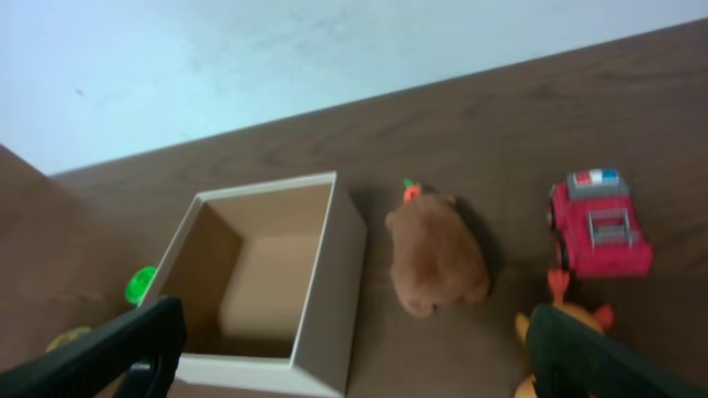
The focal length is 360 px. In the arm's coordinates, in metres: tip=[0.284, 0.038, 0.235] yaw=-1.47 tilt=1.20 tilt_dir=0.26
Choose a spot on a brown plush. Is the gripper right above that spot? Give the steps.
Brown plush: pixel (438, 269)
Going straight down, the gripper lands: below the image
Error right in the image ≈ 0.002 m
Error up in the image ≈ 0.119 m
Image right, in the arm's axes = (cos(yaw), sin(yaw)) = (cos(-1.47), sin(-1.47)) = (0.101, -0.995)
Image up, in the arm's axes = (-sin(yaw), cos(yaw)) = (0.995, 0.101)
Move = error right × image right + error up × image up = 0.002 × (0.101, -0.995) + 0.119 × (0.995, 0.101) = (0.119, 0.010) m
Goal = tip + move = (0.284, 0.038) + (0.119, 0.010) = (0.403, 0.048) m
Distance to move = √(0.119² + 0.010²) = 0.119 m
Lined up (within 0.02 m)? 0.119 ≥ 0.02, so no
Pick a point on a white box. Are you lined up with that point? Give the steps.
White box: pixel (277, 230)
Going straight down, the gripper lands: below the image
Error right in the image ≈ -0.194 m
Error up in the image ≈ 0.240 m
Image right, in the arm's axes = (cos(yaw), sin(yaw)) = (cos(-1.47), sin(-1.47)) = (0.101, -0.995)
Image up, in the arm's axes = (-sin(yaw), cos(yaw)) = (0.995, 0.101)
Move = error right × image right + error up × image up = -0.194 × (0.101, -0.995) + 0.240 × (0.995, 0.101) = (0.219, 0.217) m
Goal = tip + move = (0.284, 0.038) + (0.219, 0.217) = (0.503, 0.255) m
Distance to move = √(0.219² + 0.217²) = 0.308 m
Lined up (within 0.02 m)? 0.308 ≥ 0.02, so no
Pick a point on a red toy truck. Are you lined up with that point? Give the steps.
Red toy truck: pixel (603, 249)
Going straight down, the gripper lands: below the image
Error right in the image ≈ 0.123 m
Error up in the image ≈ 0.113 m
Image right, in the arm's axes = (cos(yaw), sin(yaw)) = (cos(-1.47), sin(-1.47)) = (0.101, -0.995)
Image up, in the arm's axes = (-sin(yaw), cos(yaw)) = (0.995, 0.101)
Move = error right × image right + error up × image up = 0.123 × (0.101, -0.995) + 0.113 × (0.995, 0.101) = (0.125, -0.111) m
Goal = tip + move = (0.284, 0.038) + (0.125, -0.111) = (0.409, -0.073) m
Distance to move = √(0.125² + (-0.111)²) = 0.167 m
Lined up (within 0.02 m)? 0.167 ≥ 0.02, so no
